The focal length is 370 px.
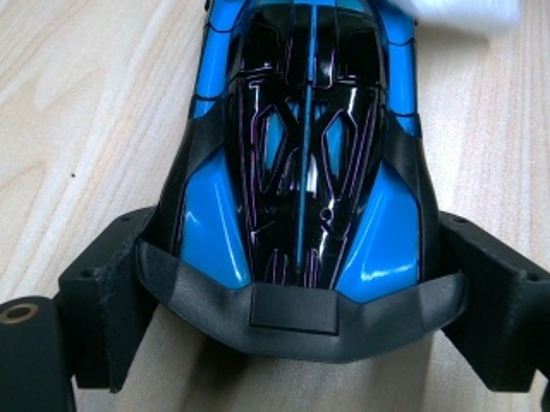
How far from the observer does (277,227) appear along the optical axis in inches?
2.96

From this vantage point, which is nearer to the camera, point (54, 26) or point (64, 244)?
point (64, 244)

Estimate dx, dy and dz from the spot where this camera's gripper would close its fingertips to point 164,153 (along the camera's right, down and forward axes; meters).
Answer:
(-0.040, -0.025, 0.008)

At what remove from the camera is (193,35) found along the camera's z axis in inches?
5.57

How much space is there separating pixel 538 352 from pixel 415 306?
2.0cm

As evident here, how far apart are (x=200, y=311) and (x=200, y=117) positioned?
0.145 feet

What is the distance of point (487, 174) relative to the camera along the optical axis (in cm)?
12.2

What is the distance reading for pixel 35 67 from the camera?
0.440ft

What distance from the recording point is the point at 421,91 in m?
0.13

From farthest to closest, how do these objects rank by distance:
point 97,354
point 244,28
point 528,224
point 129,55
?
point 129,55, point 528,224, point 244,28, point 97,354

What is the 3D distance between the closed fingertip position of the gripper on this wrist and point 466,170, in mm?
61

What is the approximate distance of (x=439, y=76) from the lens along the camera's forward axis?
0.14 metres

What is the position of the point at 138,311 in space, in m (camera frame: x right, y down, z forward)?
(-0.028, 0.022, 0.076)

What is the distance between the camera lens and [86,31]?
14.1 cm

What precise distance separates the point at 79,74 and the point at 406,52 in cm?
11.2

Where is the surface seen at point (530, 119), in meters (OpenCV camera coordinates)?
(0.086, -0.029, 0.130)

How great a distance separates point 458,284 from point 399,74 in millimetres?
51

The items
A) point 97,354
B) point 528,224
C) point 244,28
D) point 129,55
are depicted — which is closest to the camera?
point 97,354

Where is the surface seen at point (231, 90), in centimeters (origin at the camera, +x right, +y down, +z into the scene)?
(-1.0, -2.7, 8.6)

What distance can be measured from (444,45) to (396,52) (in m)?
0.06

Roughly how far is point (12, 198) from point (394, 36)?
0.12 m

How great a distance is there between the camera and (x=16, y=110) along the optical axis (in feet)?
0.41

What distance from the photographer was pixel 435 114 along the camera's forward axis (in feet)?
0.43

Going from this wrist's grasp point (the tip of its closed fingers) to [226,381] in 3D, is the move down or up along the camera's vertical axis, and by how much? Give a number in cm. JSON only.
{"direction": "down", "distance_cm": 3.8}

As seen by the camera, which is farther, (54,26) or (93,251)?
(54,26)

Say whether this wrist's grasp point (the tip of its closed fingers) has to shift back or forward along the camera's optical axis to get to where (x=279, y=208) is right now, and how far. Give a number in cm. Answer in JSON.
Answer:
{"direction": "back", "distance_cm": 3.7}

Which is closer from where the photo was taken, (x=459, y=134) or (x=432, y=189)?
(x=432, y=189)
